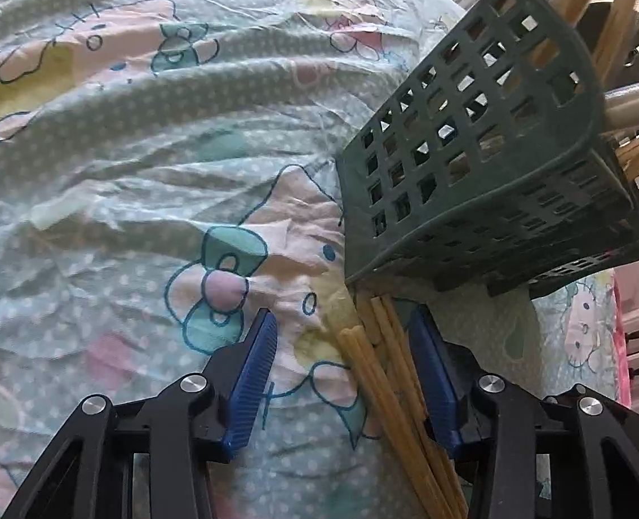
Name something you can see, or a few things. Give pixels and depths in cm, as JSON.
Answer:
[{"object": "cartoon-cat tablecloth", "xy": [85, 159], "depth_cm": 10.2}]

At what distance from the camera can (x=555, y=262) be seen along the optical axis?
15.3 cm

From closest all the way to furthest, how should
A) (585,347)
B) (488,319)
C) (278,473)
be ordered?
(278,473) < (488,319) < (585,347)

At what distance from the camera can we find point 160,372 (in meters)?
0.10

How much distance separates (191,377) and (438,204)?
87 mm

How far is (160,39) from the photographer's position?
128 millimetres

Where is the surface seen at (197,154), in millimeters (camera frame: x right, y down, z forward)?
(-48, -40, 125)

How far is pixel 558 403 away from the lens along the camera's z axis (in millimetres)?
68

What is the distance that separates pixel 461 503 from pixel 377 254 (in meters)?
0.13

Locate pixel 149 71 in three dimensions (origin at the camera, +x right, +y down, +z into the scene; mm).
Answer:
(-75, -79, 121)

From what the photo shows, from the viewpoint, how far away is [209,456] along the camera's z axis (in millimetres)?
66

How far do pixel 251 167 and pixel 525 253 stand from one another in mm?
128

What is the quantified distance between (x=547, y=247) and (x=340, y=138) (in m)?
0.12

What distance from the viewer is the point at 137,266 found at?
0.334 feet

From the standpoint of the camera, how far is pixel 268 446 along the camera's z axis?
103 mm

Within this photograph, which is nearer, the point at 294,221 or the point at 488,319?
the point at 294,221

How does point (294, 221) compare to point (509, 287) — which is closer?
point (294, 221)

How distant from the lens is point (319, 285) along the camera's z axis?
13.3 centimetres
